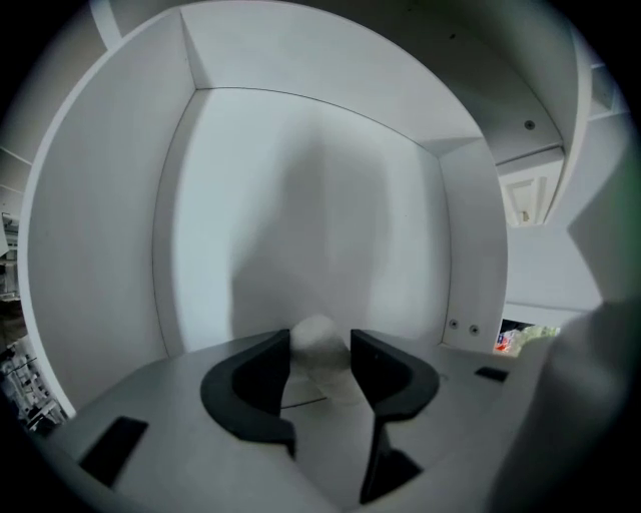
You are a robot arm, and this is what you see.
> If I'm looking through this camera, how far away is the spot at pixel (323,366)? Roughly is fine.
approximately 9 cm
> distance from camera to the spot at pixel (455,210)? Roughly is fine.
approximately 15 cm
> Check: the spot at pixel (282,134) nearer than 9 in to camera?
yes
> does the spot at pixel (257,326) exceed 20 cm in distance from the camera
no
